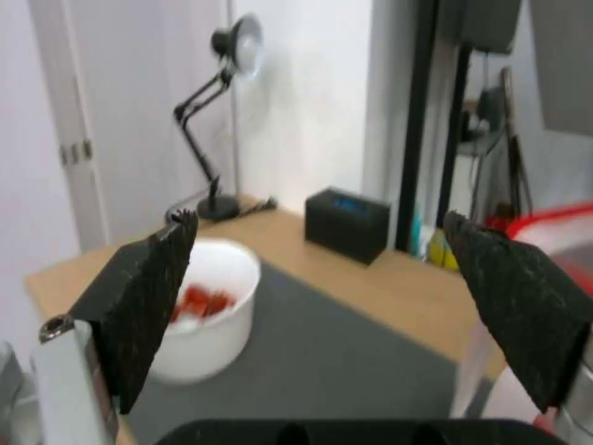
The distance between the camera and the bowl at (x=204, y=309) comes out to 56.3 centimetres.
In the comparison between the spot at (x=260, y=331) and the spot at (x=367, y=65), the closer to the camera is the spot at (x=260, y=331).
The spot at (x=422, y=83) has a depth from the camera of 79.2 centimetres.
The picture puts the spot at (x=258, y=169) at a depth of 110.7 centimetres.
